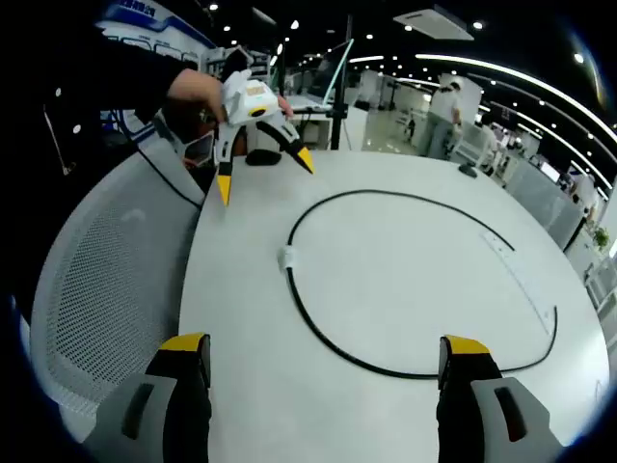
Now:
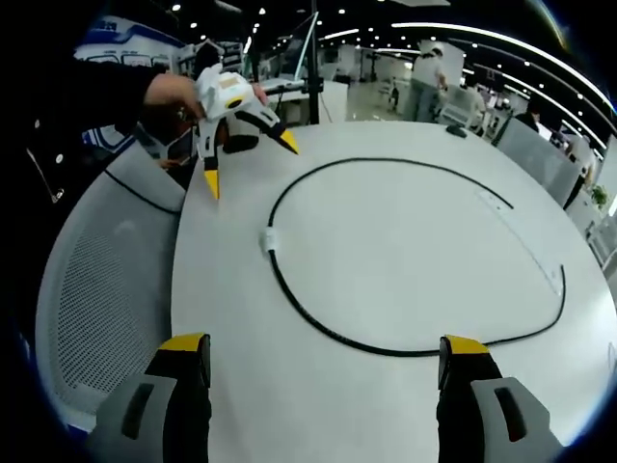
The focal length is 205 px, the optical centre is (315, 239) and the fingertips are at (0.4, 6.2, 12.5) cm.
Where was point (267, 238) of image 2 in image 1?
[285, 255]
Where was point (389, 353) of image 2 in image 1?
[392, 374]
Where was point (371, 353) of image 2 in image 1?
[375, 372]
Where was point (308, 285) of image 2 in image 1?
[321, 304]
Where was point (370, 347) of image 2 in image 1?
[375, 367]
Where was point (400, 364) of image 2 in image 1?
[400, 385]
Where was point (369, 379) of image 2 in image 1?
[371, 397]
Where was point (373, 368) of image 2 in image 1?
[375, 387]
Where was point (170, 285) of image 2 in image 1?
[182, 282]
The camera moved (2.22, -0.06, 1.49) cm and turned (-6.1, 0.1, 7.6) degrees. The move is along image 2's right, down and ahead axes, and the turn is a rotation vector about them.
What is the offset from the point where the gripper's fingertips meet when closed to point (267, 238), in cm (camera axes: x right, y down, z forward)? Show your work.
Same point in image 1: (285, 255)
Lens distortion: small
Corrected for the turn = (285, 255) rotated by (6.1, -0.1, -7.6) degrees = (286, 237)
Parallax in x = 286 − 267 = 19 px
Pixels from centre = 286 − 315 = -29 px
Depth = (focal length × move right − pixels from centre × move ahead) ÷ parallax = (205 × 2.22 − (-29) × 1.49) ÷ 19 = (455.1 − (-43.21)) ÷ 19 = 498.31 ÷ 19 = 26.2 cm
Right of the camera ≈ -6.3 cm
Down from the camera ≈ -0.2 cm
From the fingertips = (right, down, depth) − fingertips = (-6.3, -0.2, 26.2) − (0.4, 6.2, 12.5) = (-6.7, -6.4, 13.7) cm
Would the fingertips close on that exact spot? no
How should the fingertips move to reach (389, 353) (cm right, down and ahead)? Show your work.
Same point in image 1: (392, 374)
Lens distortion: too large to triangulate
Depth by eye ≈ 16.1 cm
Right of the camera ≈ 7.0 cm
Down from the camera ≈ 10.7 cm
From the fingertips = (right, down, depth) − fingertips = (7.0, 10.7, 16.1) − (0.4, 6.2, 12.5) = (6.6, 4.5, 3.6) cm
Would the fingertips close on that exact spot? no
